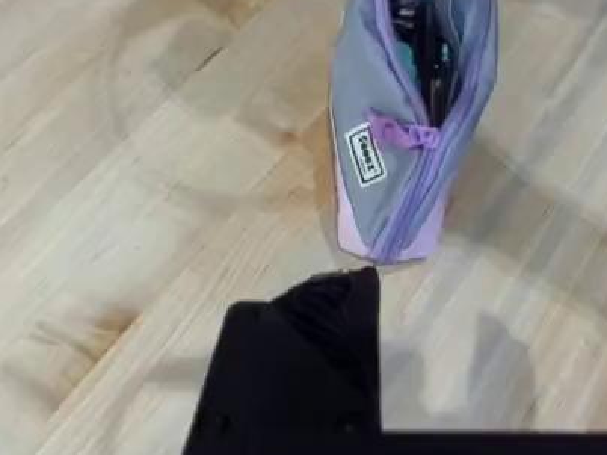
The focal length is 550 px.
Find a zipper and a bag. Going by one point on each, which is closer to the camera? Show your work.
Zipper: at (390, 241), depth ≈ 35.1 cm
Bag: at (417, 52), depth ≈ 40.4 cm
Compare the depths: 35.1 < 40.4
Closer: zipper
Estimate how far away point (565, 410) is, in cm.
38.8
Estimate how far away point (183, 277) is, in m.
0.367
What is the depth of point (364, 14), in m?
0.343
